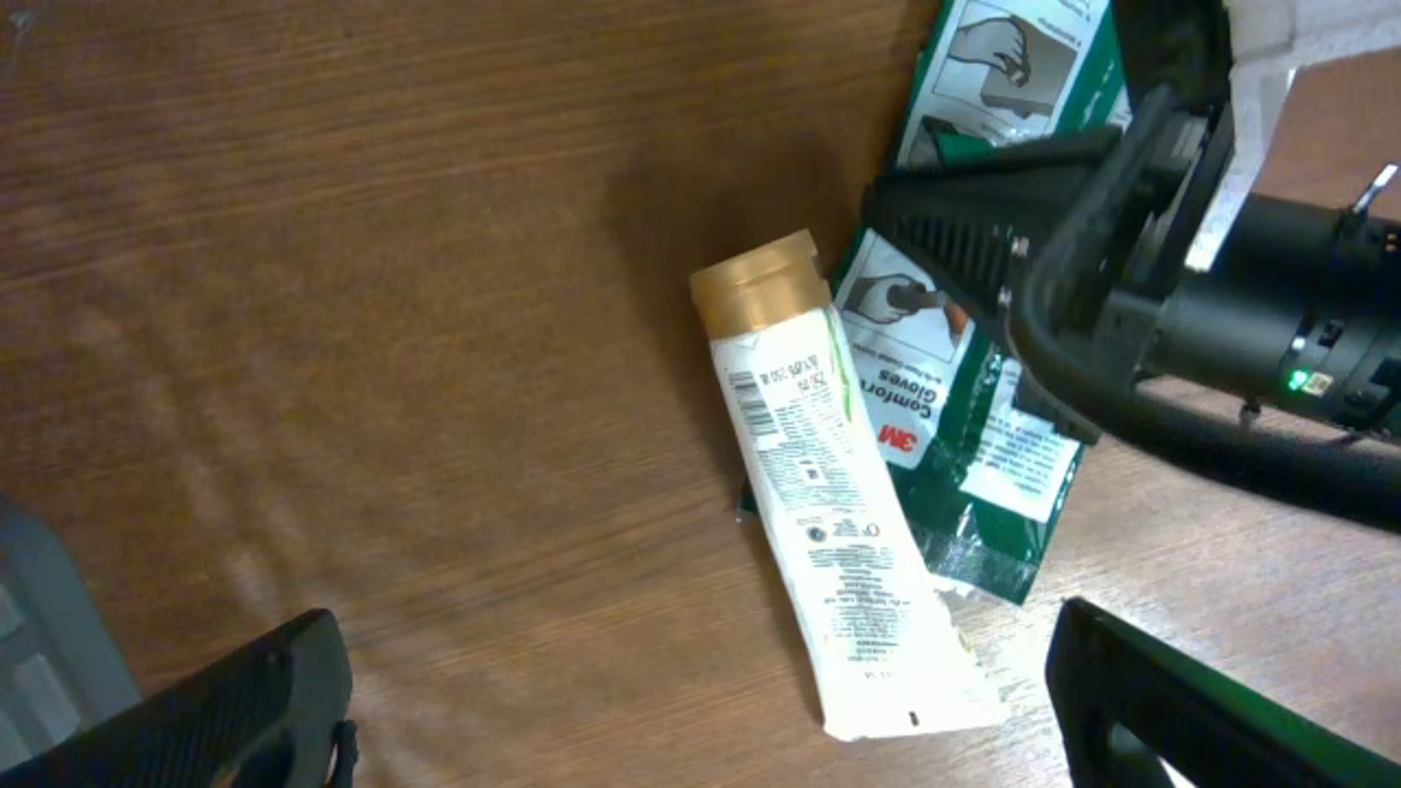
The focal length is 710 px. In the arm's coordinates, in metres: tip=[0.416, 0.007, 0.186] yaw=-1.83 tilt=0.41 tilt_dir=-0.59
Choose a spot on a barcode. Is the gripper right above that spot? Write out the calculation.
Barcode: at (756, 414)
Going straight down, the gripper lands at: (633, 443)
Offset right in the picture ≈ 0.040 m
Offset up in the picture ≈ 0.016 m
Picture right, in the arm's axes = (cos(yaw), sin(yaw)) = (cos(-1.83), sin(-1.83)) = (-0.256, -0.967)
Picture up, in the arm's axes = (-sin(yaw), cos(yaw)) = (0.967, -0.256)
Move = offset right × picture right + offset up × picture up = 0.040 × (-0.256, -0.967) + 0.016 × (0.967, -0.256) = (0.005, -0.043) m
Goal = tip + move = (0.416, 0.007) + (0.005, -0.043) = (0.421, -0.036) m
Length of the move = √(0.005² + (-0.043)²) = 0.043 m
Lined up (within 0.02 m)? 0.043 ≥ 0.02, so no
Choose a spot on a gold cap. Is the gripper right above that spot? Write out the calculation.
Gold cap: at (756, 287)
Going straight down, the gripper lands at: (633, 443)
Offset right in the picture ≈ 0.039 m
Offset up in the picture ≈ 0.059 m
Picture right, in the arm's axes = (cos(yaw), sin(yaw)) = (cos(-1.83), sin(-1.83)) = (-0.256, -0.967)
Picture up, in the arm's axes = (-sin(yaw), cos(yaw)) = (0.967, -0.256)
Move = offset right × picture right + offset up × picture up = 0.039 × (-0.256, -0.967) + 0.059 × (0.967, -0.256) = (0.047, -0.053) m
Goal = tip + move = (0.416, 0.007) + (0.047, -0.053) = (0.463, -0.046) m
Length of the move = √(0.047² + (-0.053)²) = 0.071 m
Lined up (within 0.02 m)? 0.071 ≥ 0.02, so no
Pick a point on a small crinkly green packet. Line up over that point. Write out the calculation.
Small crinkly green packet: at (1019, 77)
Going straight down, the gripper lands at: (633, 443)
Offset right in the picture ≈ 0.151 m
Offset up in the picture ≈ 0.149 m
Picture right, in the arm's axes = (cos(yaw), sin(yaw)) = (cos(-1.83), sin(-1.83)) = (-0.256, -0.967)
Picture up, in the arm's axes = (-sin(yaw), cos(yaw)) = (0.967, -0.256)
Move = offset right × picture right + offset up × picture up = 0.151 × (-0.256, -0.967) + 0.149 × (0.967, -0.256) = (0.105, -0.184) m
Goal = tip + move = (0.416, 0.007) + (0.105, -0.184) = (0.521, -0.177) m
Length of the move = √(0.105² + (-0.184)²) = 0.212 m
Lined up already (within 0.02 m)? 0.212 ≥ 0.02, so no
